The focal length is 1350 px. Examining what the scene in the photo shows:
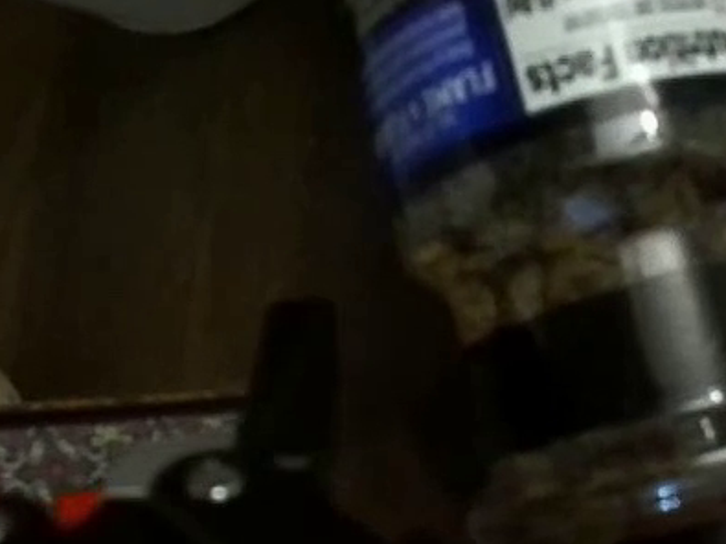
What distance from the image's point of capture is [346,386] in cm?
21.7

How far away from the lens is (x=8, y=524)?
11.2cm

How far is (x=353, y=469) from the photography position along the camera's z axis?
0.21 metres

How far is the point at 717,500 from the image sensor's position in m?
0.14

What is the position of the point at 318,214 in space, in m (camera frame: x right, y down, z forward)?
(-0.007, -0.010, 0.221)

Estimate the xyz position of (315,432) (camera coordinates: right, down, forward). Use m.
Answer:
(-0.005, 0.016, 0.133)

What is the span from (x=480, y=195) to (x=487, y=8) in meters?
0.02

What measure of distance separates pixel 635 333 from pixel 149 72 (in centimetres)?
12.6

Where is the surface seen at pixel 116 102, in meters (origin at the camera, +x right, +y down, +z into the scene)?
(-0.044, -0.031, 0.246)

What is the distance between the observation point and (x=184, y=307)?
235 mm

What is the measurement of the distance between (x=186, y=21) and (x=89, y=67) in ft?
0.10

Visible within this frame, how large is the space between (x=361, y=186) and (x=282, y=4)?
0.116 feet

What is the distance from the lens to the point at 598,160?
143 mm

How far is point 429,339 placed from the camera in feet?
0.69

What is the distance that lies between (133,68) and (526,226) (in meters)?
0.12

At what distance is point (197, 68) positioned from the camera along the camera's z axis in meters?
0.24

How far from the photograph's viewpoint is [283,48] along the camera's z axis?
8.91 inches

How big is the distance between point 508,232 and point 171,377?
102 mm
